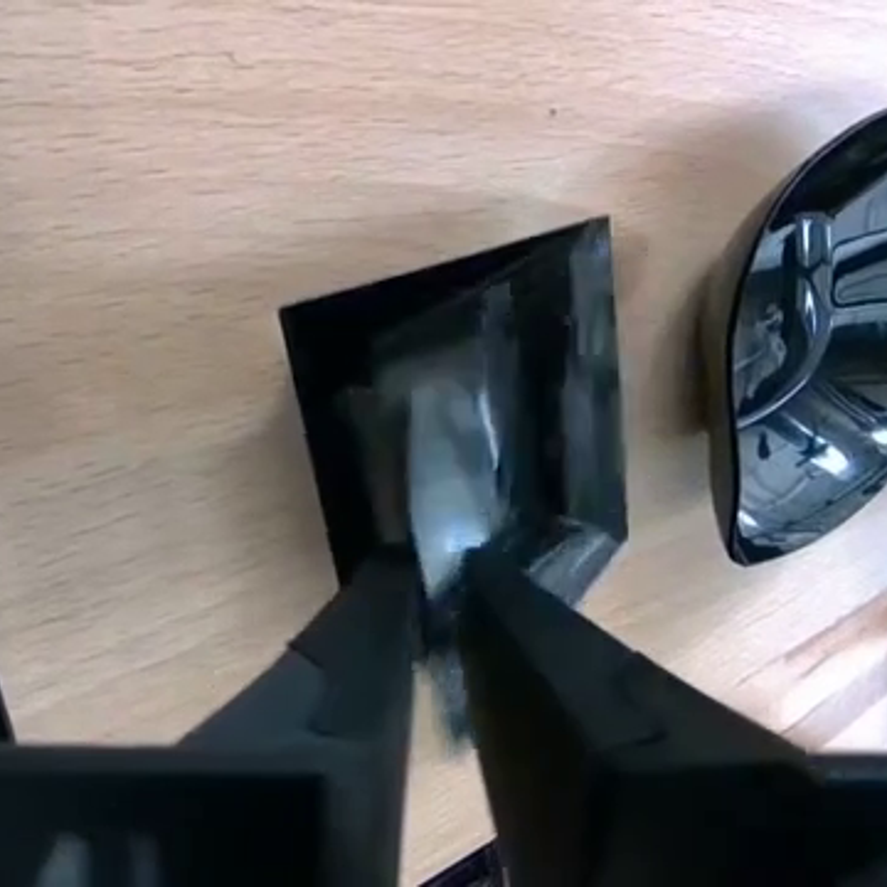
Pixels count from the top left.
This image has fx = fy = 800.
1. To aim at the square plate located at 484,370, where should the TCP go, across and up or down (centimetres)? No need to be exact.
Right by 1 cm, up by 3 cm.
2. What's the camera's distance to the square plate located at 484,370 (centimetres)? No need to be exact.
~11 cm.
